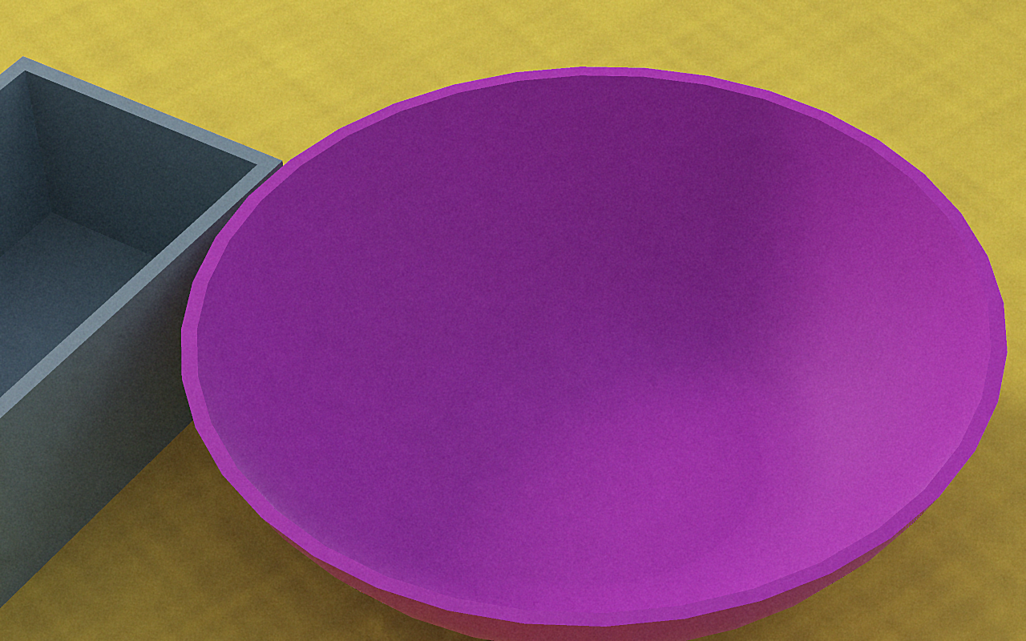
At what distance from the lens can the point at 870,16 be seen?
668 millimetres

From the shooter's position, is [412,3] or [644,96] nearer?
[644,96]

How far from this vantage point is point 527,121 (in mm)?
587

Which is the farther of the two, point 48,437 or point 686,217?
point 686,217

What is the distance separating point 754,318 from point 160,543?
0.129 meters

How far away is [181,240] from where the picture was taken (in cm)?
55.1

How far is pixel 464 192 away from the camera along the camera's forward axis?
586 millimetres

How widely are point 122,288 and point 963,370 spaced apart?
0.160 meters

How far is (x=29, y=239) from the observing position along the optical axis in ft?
2.014

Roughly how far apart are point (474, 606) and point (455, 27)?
0.226 m

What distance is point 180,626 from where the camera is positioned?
53.3 cm

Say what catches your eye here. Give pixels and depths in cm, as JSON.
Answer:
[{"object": "bowl", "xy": [593, 353], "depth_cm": 57.9}]

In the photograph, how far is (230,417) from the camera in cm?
52.7

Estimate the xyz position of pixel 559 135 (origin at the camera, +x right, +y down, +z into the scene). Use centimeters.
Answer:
(1.0, -3.9, 58.8)

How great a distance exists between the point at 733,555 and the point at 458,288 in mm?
88

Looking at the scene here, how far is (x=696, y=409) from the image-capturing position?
566 mm

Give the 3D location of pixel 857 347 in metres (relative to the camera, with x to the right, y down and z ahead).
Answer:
(0.068, 0.005, 0.561)

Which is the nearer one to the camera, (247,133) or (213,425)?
(213,425)
